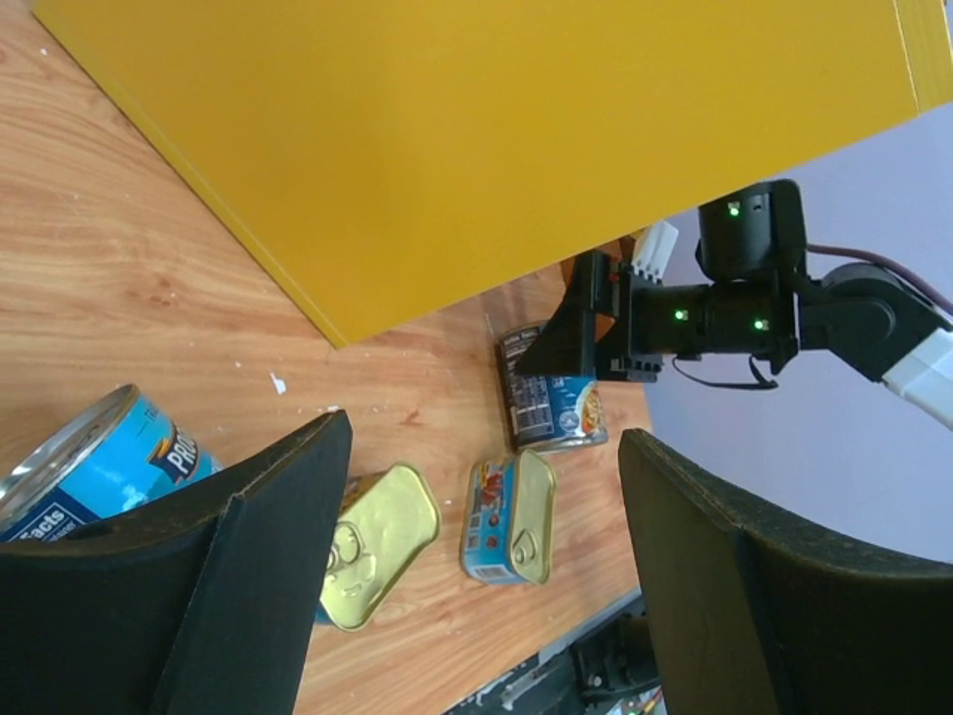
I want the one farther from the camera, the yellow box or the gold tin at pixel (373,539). The gold tin is further away.
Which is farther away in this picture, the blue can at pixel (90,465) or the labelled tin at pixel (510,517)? The more distant is the labelled tin.
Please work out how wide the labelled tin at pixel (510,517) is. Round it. 7 cm, roughly.
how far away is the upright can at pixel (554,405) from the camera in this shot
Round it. Around 50 cm.
